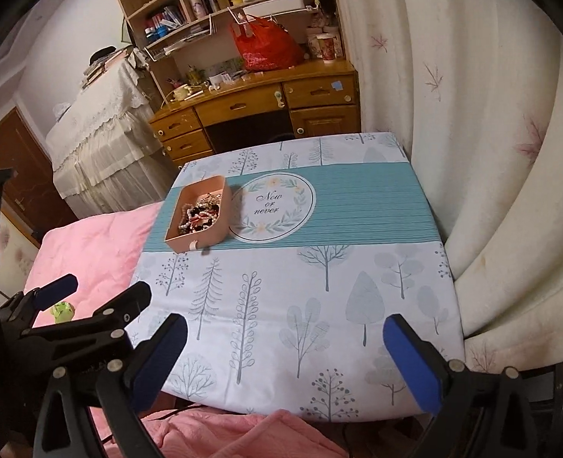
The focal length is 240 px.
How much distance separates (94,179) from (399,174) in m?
1.995

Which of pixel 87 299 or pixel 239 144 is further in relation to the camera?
pixel 239 144

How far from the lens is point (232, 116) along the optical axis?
1.123m

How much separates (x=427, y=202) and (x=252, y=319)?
407 millimetres

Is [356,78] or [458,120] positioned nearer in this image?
[458,120]

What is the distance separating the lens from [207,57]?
1264 millimetres

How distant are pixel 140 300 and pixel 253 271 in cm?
28.2

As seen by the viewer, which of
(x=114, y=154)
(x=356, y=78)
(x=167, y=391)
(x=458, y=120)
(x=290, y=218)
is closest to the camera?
(x=458, y=120)

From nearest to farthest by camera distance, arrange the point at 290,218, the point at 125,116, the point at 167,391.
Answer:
the point at 167,391 → the point at 290,218 → the point at 125,116

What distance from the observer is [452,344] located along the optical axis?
240mm

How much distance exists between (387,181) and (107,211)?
2153 millimetres

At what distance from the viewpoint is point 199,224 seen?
1.623 ft

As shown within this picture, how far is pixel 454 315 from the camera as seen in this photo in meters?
0.263

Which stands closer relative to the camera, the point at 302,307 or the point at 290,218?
the point at 302,307

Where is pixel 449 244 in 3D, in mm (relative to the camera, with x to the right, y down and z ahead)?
(286, 20, 321)

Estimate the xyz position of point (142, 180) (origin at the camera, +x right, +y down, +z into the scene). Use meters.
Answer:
(-0.968, -0.353, 1.400)

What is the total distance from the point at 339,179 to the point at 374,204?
103 mm

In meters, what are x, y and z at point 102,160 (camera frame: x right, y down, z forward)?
(-1.278, -0.521, 1.261)

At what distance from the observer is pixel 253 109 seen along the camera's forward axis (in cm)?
108.1

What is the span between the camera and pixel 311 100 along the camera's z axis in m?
1.006

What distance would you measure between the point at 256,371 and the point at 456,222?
0.415 metres

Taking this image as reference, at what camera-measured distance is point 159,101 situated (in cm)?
127.4

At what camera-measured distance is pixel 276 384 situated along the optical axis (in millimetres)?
276
